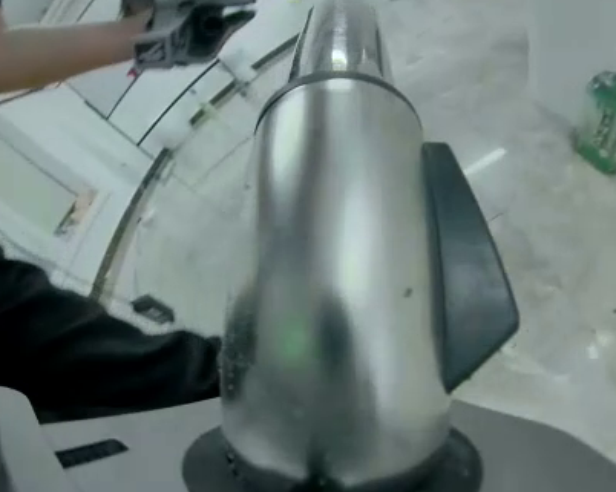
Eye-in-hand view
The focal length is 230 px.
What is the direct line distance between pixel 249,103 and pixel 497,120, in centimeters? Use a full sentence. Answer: In the real scene, pixel 249,103 and pixel 497,120 are separated by 180 centimeters, point to point.
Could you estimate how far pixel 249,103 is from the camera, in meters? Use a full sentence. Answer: Pixel 249,103 lies at roughly 1.70 meters from the camera.
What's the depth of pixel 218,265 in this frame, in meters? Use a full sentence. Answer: The depth of pixel 218,265 is 0.65 meters.
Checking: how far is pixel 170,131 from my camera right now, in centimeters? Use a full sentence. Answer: The camera sees pixel 170,131 at a depth of 285 centimeters.
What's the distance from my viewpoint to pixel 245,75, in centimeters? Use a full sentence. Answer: The distance between the lens and pixel 245,75 is 228 centimeters.
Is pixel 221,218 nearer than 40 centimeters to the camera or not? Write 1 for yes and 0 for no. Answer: 0
